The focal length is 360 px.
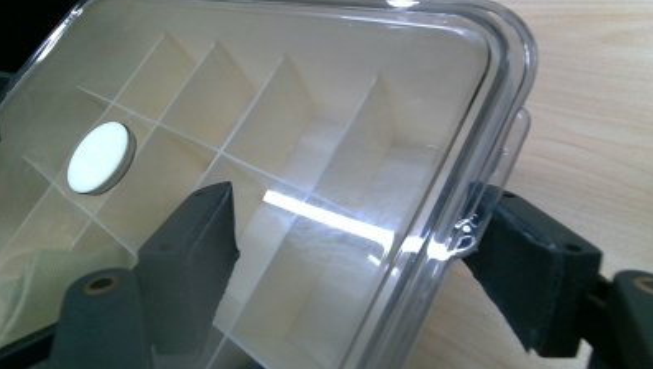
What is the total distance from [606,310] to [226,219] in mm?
81

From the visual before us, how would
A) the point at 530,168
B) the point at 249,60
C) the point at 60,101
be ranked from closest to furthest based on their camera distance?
the point at 530,168
the point at 249,60
the point at 60,101

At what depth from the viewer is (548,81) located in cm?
18.4

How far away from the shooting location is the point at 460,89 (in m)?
0.138

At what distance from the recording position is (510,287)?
80 mm

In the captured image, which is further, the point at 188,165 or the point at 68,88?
the point at 68,88

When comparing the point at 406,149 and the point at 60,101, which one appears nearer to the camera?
the point at 406,149

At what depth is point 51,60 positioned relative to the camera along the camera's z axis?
0.802 ft

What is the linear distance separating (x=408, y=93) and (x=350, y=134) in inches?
1.25

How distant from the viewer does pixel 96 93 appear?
10.48 inches

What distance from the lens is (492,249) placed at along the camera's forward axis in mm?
85

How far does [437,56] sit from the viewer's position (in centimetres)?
13.2

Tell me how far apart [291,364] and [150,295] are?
0.295 ft

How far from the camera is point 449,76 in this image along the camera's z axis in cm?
13.6

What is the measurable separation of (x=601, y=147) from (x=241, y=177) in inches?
6.68

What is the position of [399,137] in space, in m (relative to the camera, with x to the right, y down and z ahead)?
(0.039, -0.025, 0.192)

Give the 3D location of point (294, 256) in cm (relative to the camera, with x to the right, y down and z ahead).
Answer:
(-1.4, 3.1, 15.3)

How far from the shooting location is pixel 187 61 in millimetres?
257

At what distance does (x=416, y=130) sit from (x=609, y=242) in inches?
3.63

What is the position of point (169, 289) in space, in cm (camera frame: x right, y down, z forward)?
(-3.0, 2.0, 6.8)

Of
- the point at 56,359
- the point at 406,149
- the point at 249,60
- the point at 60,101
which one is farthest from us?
the point at 60,101

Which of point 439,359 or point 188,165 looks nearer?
point 439,359
